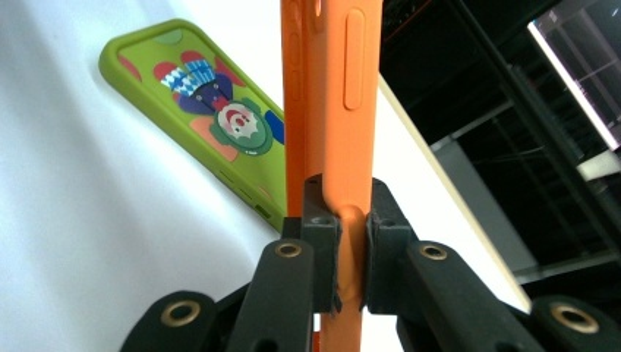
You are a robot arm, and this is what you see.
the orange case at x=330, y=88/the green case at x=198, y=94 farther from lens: The green case.
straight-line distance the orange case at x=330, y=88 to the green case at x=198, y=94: 14 centimeters.
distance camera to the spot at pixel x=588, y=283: 144 centimeters.
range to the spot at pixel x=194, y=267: 15 centimeters.
